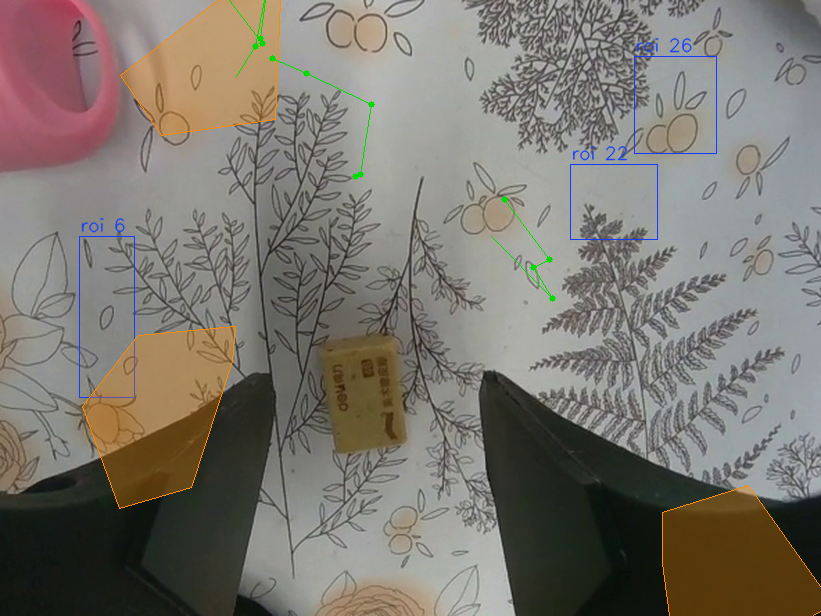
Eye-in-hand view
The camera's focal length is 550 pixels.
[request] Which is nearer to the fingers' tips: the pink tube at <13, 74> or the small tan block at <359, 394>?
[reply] small tan block
